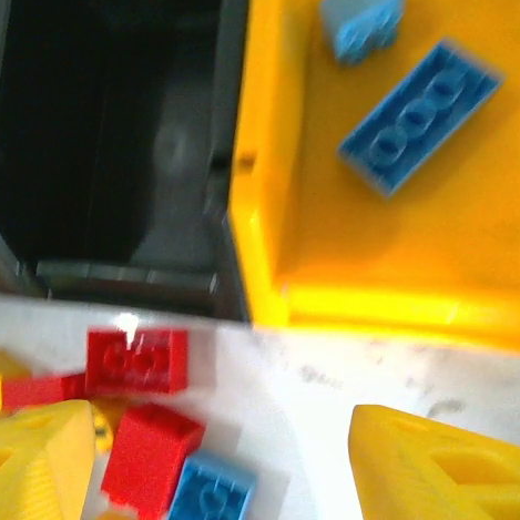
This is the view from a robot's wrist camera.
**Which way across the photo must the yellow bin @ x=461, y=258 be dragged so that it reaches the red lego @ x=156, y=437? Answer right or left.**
left

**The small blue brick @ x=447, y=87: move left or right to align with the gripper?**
left

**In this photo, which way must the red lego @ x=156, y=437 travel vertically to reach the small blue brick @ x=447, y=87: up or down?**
up

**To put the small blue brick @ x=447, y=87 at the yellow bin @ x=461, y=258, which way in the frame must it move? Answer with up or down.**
down

